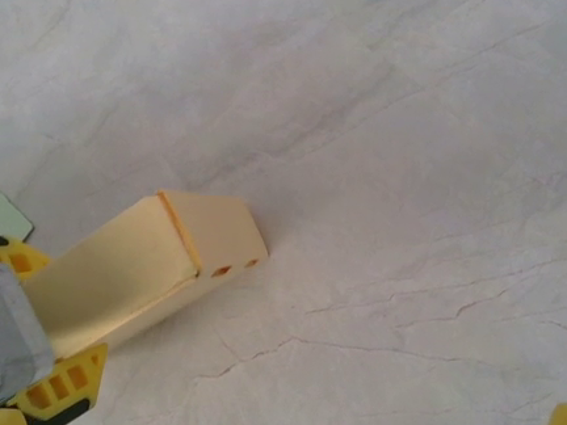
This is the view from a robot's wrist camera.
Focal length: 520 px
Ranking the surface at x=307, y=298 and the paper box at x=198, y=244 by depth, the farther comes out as the surface at x=307, y=298.
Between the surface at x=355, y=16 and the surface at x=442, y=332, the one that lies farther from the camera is the surface at x=355, y=16.
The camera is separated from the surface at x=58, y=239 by 0.39 metres.
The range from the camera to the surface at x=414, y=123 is 0.30 metres.
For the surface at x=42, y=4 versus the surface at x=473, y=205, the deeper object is the surface at x=42, y=4.
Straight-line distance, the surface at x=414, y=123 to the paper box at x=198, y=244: 0.15 metres.
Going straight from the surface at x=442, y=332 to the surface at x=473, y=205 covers 0.07 metres.
